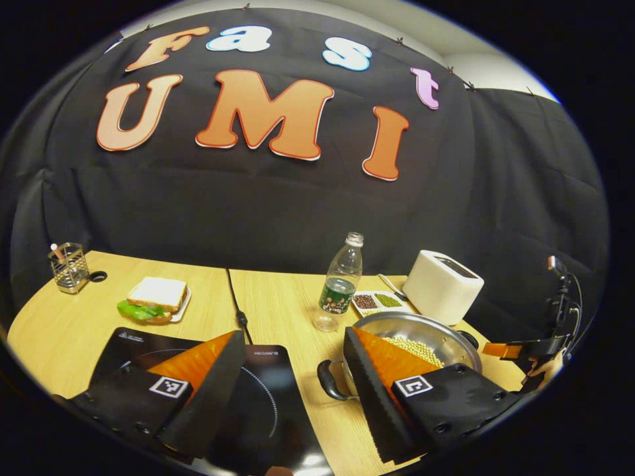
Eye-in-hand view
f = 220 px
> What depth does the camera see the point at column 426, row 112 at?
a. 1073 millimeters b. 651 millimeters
b. 651 millimeters
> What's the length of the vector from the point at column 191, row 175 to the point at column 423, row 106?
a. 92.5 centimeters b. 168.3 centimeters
a. 92.5 centimeters
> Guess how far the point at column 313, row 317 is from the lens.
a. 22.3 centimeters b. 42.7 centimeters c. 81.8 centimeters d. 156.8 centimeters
b. 42.7 centimeters
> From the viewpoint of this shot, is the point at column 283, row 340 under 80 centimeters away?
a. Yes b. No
a. Yes
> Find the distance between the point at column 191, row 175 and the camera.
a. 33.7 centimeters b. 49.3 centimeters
b. 49.3 centimeters
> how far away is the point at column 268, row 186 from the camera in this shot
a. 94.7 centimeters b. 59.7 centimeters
b. 59.7 centimeters
